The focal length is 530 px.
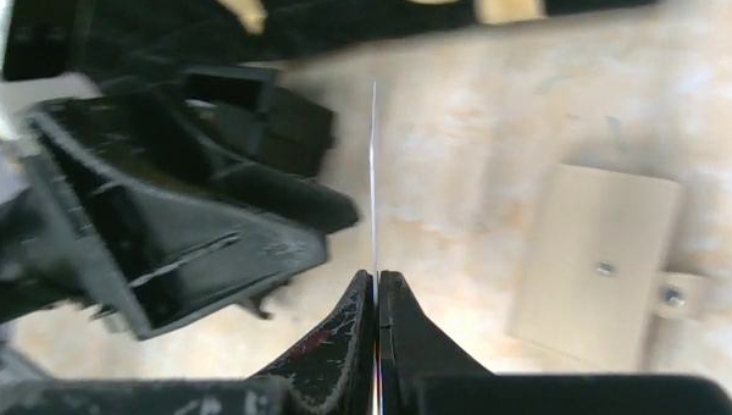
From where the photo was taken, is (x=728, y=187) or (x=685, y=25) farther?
(x=685, y=25)

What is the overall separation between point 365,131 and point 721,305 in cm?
26.3

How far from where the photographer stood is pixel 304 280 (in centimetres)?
42.6

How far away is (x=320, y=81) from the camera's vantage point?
44.9 cm

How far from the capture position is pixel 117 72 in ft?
1.609

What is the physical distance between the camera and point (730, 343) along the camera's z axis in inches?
9.81

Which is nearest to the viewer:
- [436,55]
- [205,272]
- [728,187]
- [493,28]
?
[205,272]

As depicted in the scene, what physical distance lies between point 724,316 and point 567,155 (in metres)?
0.119

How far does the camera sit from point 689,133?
274mm

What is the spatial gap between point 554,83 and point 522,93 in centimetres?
2.1

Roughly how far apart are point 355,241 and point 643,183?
20.7cm

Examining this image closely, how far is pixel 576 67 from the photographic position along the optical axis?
0.317 meters

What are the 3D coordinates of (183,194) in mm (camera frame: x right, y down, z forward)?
(-69, -5, 205)

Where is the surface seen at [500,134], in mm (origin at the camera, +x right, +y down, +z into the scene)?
(89, -48, 341)

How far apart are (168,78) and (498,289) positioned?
1.149ft

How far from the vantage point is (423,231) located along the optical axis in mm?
366

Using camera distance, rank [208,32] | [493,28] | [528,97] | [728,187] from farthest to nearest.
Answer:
1. [208,32]
2. [493,28]
3. [528,97]
4. [728,187]

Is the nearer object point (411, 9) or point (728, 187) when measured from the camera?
point (728, 187)

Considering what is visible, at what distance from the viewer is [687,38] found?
28.1cm

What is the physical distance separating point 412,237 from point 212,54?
0.238m

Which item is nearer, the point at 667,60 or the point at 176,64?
the point at 667,60

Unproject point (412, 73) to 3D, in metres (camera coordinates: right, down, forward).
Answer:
(0.035, -0.100, 0.391)

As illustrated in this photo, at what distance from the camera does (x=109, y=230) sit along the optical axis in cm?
21.1
